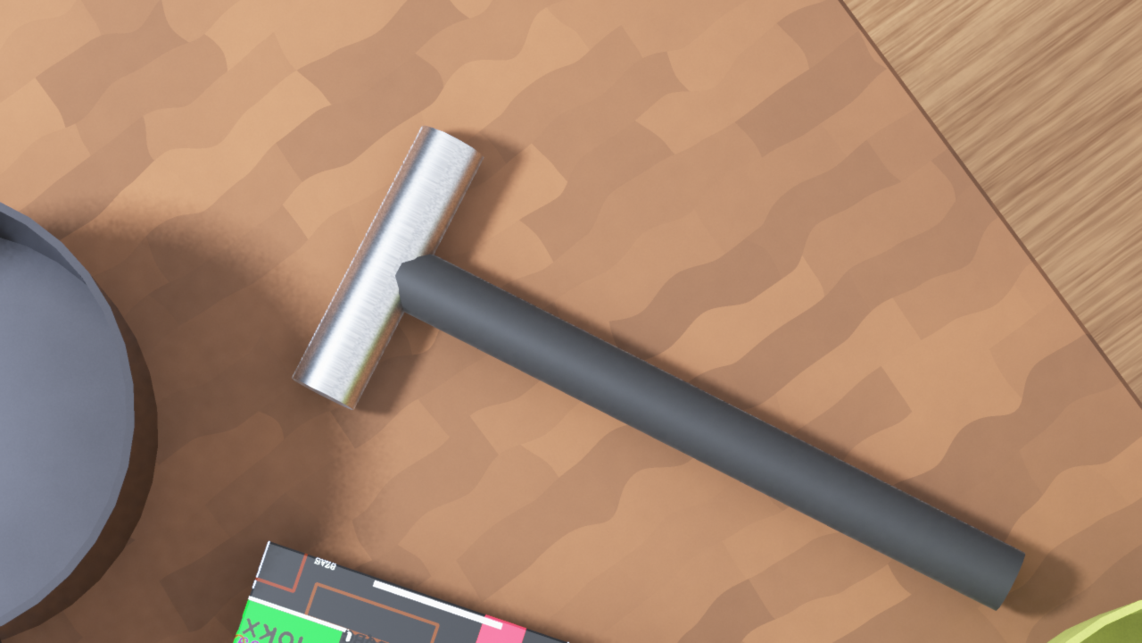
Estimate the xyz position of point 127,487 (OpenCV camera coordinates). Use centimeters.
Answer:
(-16.2, 6.0, 124.7)

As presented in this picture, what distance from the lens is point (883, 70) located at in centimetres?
134.4

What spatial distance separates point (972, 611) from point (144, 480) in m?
0.32

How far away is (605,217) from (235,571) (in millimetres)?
198

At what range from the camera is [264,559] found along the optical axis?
1289mm

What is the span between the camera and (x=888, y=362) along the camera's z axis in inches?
52.40

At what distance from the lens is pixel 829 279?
4.378ft

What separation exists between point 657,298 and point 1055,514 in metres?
0.17

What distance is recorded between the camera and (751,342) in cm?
133.2

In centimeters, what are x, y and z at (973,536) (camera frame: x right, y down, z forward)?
(15.3, 8.2, 130.1)

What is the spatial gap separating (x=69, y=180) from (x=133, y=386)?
0.14m

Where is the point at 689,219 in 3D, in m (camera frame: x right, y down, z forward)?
(0.046, -0.040, 1.337)

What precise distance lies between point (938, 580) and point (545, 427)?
0.16 meters

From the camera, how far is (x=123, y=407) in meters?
1.32

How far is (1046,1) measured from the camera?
2.24 meters

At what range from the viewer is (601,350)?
1308 mm

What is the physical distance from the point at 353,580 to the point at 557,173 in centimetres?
18.0

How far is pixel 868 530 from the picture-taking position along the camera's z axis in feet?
4.27
